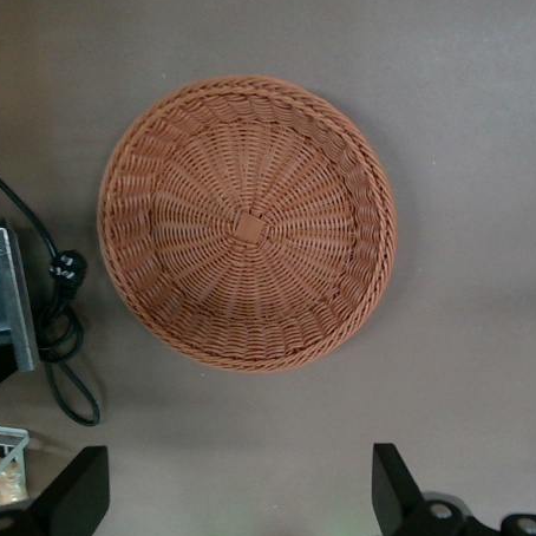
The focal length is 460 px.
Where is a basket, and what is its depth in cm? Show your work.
Location: (247, 209)
Opposite edges: (98, 223), (394, 223)
Span in the image = 394 - 98 = 296 px
Actual span ≈ 28.0 cm
Depth = focal length × actual span / span in the image = 460 × 28.0 / 296 = 43.5 cm
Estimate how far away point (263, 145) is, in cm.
45.3
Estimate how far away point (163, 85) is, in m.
0.45
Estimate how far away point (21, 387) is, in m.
0.55
